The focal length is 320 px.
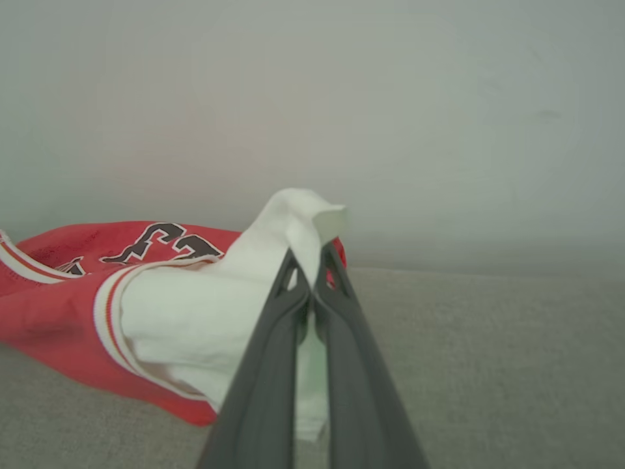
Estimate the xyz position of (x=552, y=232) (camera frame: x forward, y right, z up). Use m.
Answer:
(0.375, 0.285, 0.003)

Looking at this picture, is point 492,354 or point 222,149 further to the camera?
point 222,149

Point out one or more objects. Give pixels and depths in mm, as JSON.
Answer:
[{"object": "pale wall", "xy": [479, 129], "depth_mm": 302}]

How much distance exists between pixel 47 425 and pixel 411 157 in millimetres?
356

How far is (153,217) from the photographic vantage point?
16.74 inches

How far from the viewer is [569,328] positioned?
0.213 meters

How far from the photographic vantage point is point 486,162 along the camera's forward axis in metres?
0.323

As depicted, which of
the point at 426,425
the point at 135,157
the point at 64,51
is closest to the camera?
the point at 426,425

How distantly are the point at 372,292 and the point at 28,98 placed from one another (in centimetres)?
41.0

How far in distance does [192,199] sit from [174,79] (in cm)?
14.5

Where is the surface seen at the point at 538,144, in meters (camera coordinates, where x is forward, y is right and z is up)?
(0.304, 0.219, 0.088)

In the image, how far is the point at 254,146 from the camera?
339 millimetres

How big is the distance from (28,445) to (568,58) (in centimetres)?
46.5

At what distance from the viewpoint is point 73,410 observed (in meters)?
0.185

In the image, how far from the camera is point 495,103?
0.931 ft

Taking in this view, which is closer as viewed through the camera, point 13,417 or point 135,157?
point 13,417

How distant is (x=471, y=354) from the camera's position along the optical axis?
201 millimetres

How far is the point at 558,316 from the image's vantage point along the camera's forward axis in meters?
0.221
